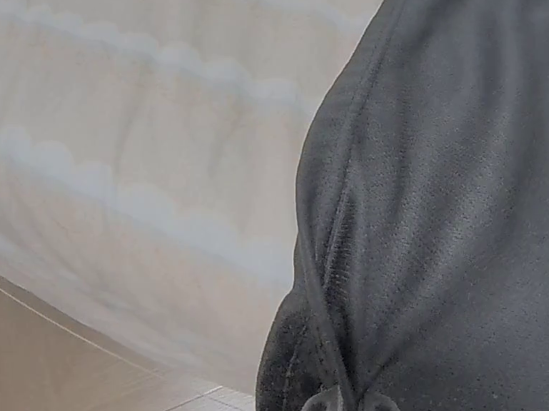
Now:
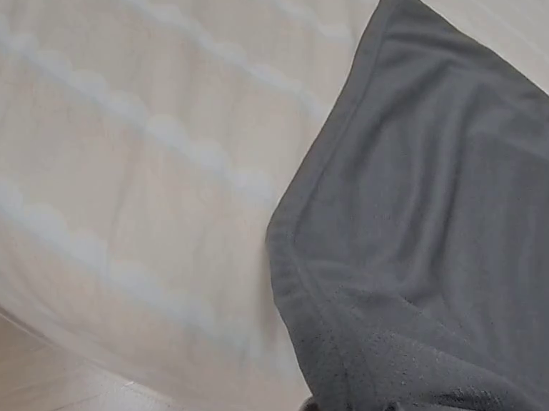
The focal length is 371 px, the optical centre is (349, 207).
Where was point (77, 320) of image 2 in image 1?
[94, 274]
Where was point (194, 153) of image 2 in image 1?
[208, 71]
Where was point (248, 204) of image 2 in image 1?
[272, 111]
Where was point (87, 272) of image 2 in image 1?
[93, 205]
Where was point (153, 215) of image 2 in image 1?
[162, 133]
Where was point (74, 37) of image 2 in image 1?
[86, 0]
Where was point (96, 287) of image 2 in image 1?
[103, 223]
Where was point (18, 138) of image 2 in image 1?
[29, 86]
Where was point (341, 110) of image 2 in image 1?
[372, 18]
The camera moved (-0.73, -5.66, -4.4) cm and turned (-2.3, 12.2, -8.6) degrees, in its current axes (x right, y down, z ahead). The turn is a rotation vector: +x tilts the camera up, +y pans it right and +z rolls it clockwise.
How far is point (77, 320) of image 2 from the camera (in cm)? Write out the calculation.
Same point in image 1: (94, 274)
Lens distortion: too large to triangulate
Depth ≈ 17.1 cm
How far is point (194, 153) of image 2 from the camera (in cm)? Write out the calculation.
Same point in image 1: (208, 71)
Lens distortion: too large to triangulate
Depth ≈ 19.5 cm
